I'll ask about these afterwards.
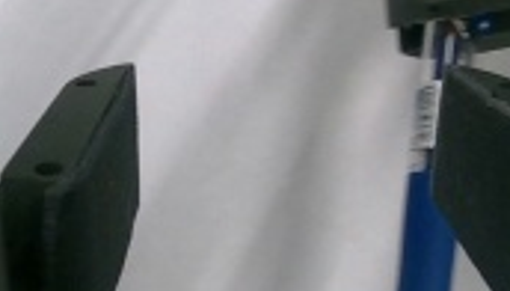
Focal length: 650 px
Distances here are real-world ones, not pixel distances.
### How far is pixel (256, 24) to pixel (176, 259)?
About 3.0 inches

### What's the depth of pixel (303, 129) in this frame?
About 7.7 inches

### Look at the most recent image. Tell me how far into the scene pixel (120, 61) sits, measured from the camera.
About 7.5 inches

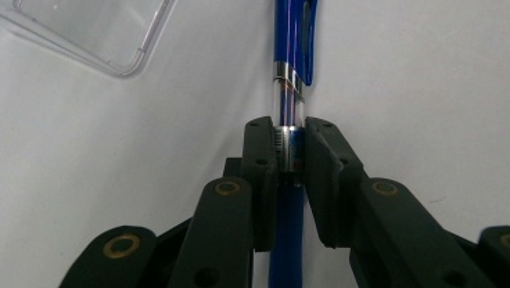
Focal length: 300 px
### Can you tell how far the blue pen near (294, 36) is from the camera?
About 3.7 inches

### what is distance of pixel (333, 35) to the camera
About 4.5 inches

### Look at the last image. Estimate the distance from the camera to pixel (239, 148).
About 4.5 inches

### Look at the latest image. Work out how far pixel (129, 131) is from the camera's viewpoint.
About 4.6 inches

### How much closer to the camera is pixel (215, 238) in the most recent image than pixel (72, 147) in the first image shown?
0.9 inches

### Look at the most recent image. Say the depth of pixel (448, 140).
About 4.3 inches

